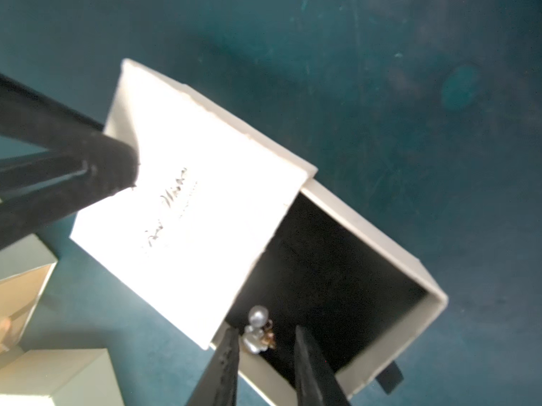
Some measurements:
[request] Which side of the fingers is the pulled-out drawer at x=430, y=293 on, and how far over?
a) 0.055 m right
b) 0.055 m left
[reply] a)
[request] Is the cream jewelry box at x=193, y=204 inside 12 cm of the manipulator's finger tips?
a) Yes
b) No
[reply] a)
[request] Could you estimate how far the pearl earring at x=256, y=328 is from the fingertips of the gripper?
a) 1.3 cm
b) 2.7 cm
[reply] a)
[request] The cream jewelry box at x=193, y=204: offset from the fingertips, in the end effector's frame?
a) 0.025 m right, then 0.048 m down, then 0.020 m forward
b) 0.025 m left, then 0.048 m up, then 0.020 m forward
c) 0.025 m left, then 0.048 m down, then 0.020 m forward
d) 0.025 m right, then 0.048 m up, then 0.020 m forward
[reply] b)
